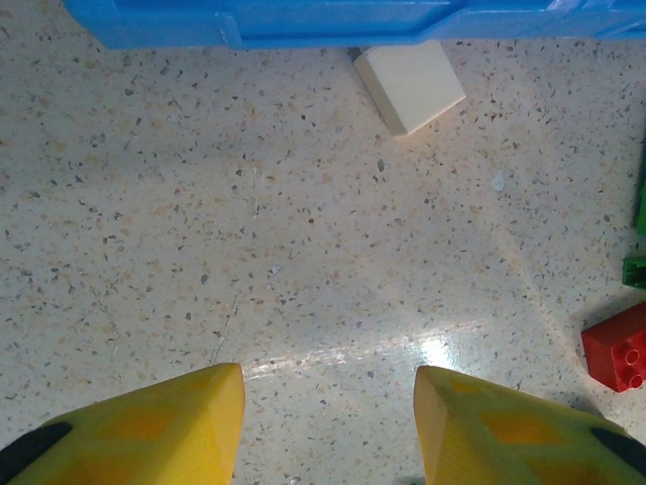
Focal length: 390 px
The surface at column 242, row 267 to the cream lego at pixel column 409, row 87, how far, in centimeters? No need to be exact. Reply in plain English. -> Straight-line distance, the surface at column 242, row 267 to the cream lego at pixel column 409, row 87: 11 centimeters.
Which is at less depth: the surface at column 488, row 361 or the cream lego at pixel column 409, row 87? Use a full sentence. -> Depth-wise, of the surface at column 488, row 361 and the cream lego at pixel column 409, row 87, the nearer is the cream lego at pixel column 409, row 87.
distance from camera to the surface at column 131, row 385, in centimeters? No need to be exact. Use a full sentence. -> The range from the camera to the surface at column 131, row 385 is 18 centimeters.
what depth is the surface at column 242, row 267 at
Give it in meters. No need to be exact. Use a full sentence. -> The distance from the camera to the surface at column 242, row 267 is 0.18 meters.
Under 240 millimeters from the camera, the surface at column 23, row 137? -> Yes.
